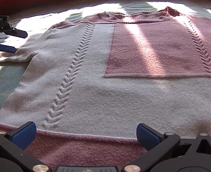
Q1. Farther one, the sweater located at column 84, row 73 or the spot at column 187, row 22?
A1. the spot at column 187, row 22

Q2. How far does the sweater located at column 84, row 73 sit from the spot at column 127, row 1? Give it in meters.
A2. about 0.423 m

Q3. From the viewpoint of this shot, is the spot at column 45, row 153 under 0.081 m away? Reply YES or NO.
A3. NO

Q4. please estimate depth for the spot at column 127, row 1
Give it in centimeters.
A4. about 52.2 cm

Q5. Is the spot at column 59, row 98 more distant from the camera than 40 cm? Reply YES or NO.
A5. NO

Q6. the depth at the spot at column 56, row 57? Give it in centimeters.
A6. about 28.8 cm

